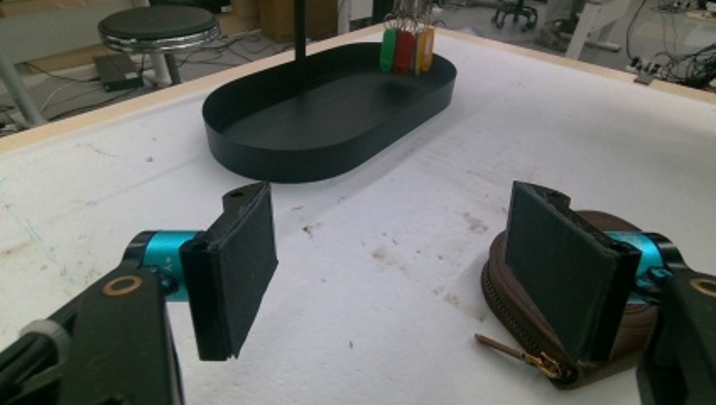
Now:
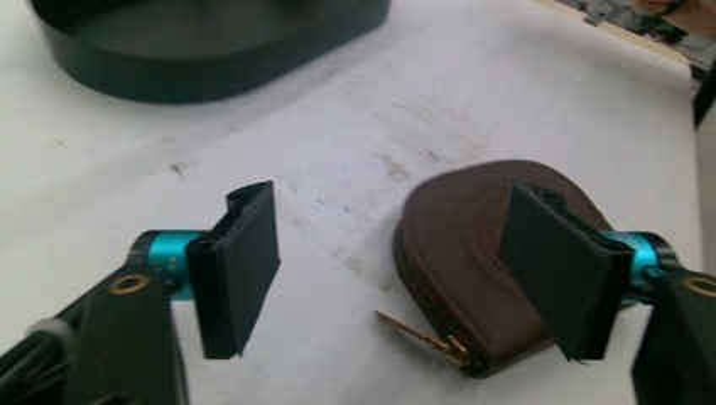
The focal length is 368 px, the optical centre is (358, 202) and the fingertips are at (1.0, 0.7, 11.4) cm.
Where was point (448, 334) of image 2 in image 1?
[540, 351]
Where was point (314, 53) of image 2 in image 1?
[397, 135]
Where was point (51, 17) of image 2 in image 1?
[213, 123]
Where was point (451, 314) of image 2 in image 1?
[541, 333]
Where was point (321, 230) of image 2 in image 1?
[422, 273]
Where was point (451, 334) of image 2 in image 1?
[542, 351]
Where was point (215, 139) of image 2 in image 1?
[330, 207]
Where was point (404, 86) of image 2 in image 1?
[473, 156]
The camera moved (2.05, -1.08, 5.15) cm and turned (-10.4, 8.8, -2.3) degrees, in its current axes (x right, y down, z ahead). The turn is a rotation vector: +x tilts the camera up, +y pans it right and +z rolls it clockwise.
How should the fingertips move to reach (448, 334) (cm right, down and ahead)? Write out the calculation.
Same point in image 1: (540, 351)
Lens distortion: small
With the camera's turn undone = (540, 351) rotated by (10.4, -8.8, 2.3) degrees = (463, 277)
Disparity in y = 277 - 334 = -57 px
Pixels from centre = 277 - 202 = 75 px
Depth = (focal length · move down - pixels from centre · move ahead) / disparity = (368 · (-1.08) - 75 · 5.15) / (-57) = (-397.44 - 386.25) / (-57) = -783.69 / (-57) = 13.7 cm
Right of the camera = (x - centre x) · depth / focal length = (448 - 358) · 13.7 / 368 = 3.4 cm
Down from the camera = (y - centre y) · depth / focal length = (334 - 202) · 13.7 / 368 = 4.9 cm
From the fingertips = (right, down, depth) - fingertips = (3.4, 4.9, 13.7) - (1.0, 0.7, 11.4) = (2.4, 4.2, 2.3) cm
Between the fingers? no
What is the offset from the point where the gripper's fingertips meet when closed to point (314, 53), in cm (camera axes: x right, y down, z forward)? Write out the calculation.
Same point in image 1: (397, 135)
Lens distortion: small
With the camera's turn undone = (397, 135) rotated by (10.4, -8.8, 2.3) degrees = (345, 64)
Disparity in x = 345 - 314 = 31 px
Pixels from centre = 345 - 358 = -13 px
Depth = (focal length · move right - pixels from centre · move ahead) / disparity = (368 · 2.05 - (-13) · 5.15) / 31 = (754.4 - (-66.95)) / 31 = 821.35 / 31 = 26.5 cm
Right of the camera = (x - centre x) · depth / focal length = (314 - 358) · 26.5 / 368 = -3.2 cm
Down from the camera = (y - centre y) · depth / focal length = (53 - 202) · 26.5 / 368 = -10.7 cm
From the fingertips = (right, down, depth) - fingertips = (-3.2, -10.7, 26.5) - (1.0, 0.7, 11.4) = (-4.2, -11.4, 15.1) cm
Between the fingers? no
